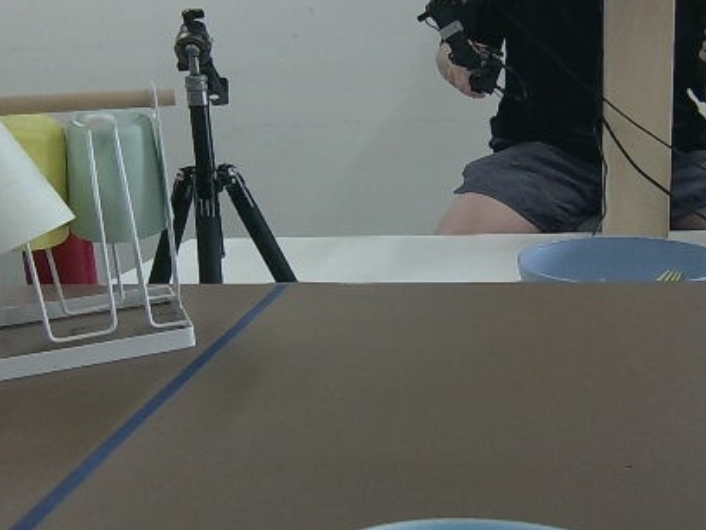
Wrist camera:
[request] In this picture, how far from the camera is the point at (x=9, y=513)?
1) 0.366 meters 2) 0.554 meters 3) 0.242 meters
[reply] 1
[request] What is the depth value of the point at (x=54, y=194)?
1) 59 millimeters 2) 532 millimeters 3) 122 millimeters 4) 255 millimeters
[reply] 2
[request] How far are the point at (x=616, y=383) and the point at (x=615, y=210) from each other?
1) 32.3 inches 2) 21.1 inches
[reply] 1
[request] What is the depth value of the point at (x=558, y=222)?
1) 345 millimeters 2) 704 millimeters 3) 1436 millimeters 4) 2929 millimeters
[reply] 3
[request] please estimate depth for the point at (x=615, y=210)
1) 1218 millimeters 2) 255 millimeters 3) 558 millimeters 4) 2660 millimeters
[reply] 1
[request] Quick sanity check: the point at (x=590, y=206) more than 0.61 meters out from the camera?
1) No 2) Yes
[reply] 2
